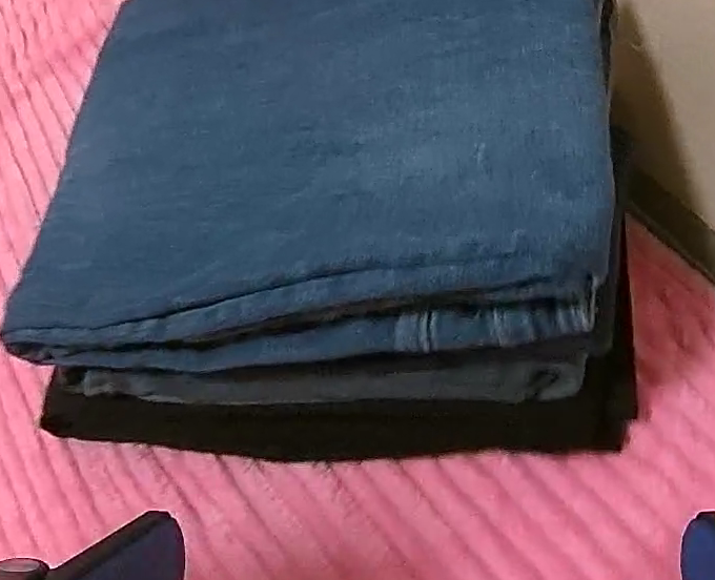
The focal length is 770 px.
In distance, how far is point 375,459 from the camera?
456mm

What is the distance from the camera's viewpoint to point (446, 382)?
40.7cm

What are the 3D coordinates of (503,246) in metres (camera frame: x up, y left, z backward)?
(0.019, -0.061, -0.328)

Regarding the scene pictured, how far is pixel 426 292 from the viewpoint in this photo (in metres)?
0.340

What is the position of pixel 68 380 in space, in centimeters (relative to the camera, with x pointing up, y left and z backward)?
(-5.5, 18.1, -46.7)

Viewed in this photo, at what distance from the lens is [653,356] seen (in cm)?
45.1

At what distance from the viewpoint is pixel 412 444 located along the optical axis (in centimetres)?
44.3

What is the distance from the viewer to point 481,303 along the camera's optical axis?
13.65 inches

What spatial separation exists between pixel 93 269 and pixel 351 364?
5.87 inches

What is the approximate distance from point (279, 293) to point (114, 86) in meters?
0.203

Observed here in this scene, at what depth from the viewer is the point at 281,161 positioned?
40.4 centimetres

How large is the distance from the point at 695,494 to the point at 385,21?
31.6cm

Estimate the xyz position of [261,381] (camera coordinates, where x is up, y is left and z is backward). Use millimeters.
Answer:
(-49, 52, -423)

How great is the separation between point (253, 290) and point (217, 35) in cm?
18.4

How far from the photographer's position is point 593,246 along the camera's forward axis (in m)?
0.319

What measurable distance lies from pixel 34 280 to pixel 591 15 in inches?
13.27

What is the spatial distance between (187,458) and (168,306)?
136 mm

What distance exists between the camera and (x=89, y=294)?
0.404m
